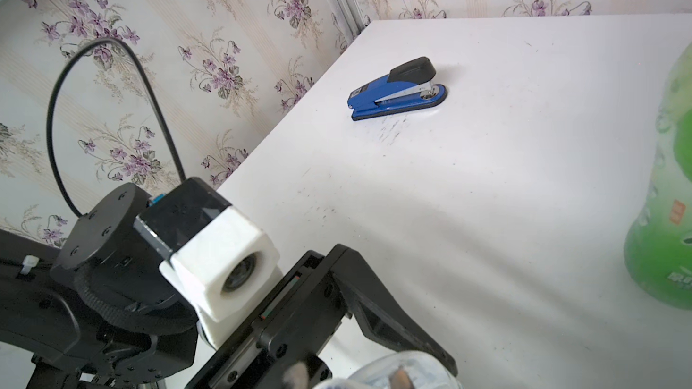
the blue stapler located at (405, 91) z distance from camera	47 centimetres
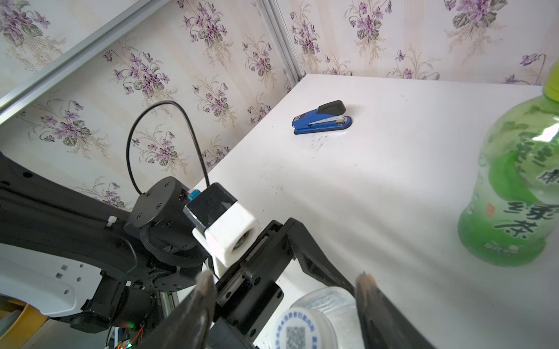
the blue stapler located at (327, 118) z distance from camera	48 centimetres
